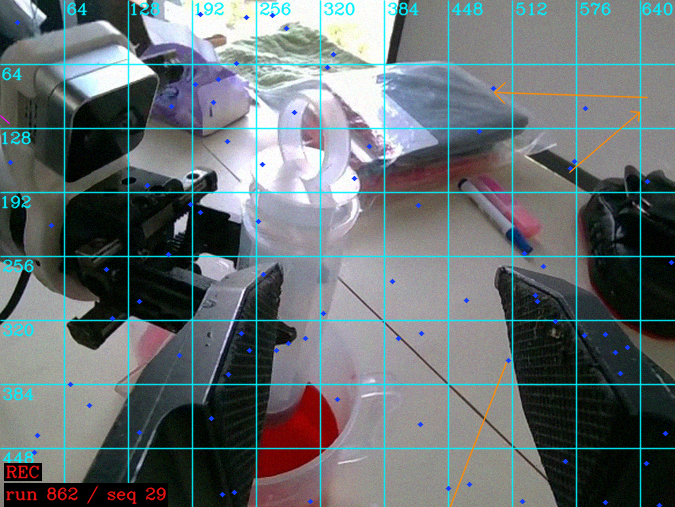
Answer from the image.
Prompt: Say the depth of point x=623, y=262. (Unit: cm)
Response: Looks like 40.7 cm.

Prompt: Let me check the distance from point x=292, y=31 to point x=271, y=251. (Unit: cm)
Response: The distance is about 73.5 cm.

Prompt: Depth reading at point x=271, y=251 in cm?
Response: Around 17.0 cm.

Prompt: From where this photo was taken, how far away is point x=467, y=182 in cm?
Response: The camera is 53.9 cm from point x=467, y=182.

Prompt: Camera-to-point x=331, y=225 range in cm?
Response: I'd estimate 16.1 cm.

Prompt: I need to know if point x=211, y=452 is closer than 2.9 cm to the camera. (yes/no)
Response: no

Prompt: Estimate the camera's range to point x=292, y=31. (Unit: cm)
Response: 79.7 cm from the camera.

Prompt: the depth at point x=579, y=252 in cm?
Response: The camera is 48.6 cm from point x=579, y=252.

